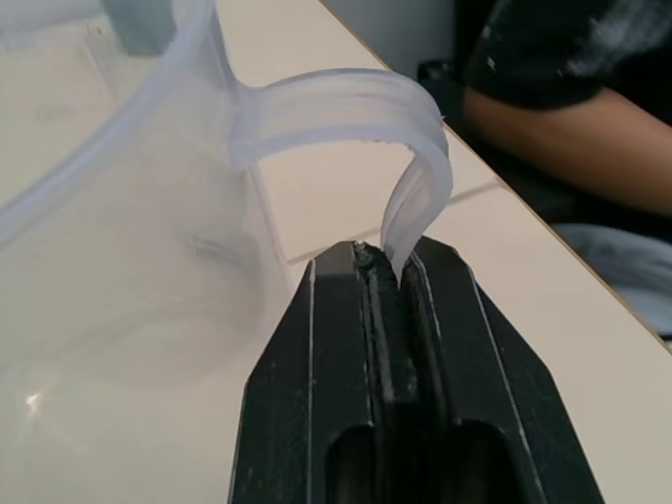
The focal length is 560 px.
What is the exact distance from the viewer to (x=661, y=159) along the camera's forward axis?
0.44m

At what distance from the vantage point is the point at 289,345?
65 millimetres

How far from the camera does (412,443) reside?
62 mm

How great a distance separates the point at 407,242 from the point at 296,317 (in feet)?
0.07

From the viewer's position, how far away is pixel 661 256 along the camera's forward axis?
0.48 meters

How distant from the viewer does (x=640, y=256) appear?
484 mm

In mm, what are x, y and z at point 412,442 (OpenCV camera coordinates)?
(9, 21, 62)

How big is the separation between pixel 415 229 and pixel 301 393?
0.103 ft

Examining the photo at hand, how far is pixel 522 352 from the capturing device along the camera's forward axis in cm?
6.4

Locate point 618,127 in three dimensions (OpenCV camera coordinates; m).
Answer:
(0.228, -0.101, 0.437)

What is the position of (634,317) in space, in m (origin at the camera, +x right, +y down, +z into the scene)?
(0.127, 0.028, 0.233)

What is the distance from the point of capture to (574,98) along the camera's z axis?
439 mm

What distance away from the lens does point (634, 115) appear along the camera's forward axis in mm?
438

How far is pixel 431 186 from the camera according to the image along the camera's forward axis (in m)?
0.08
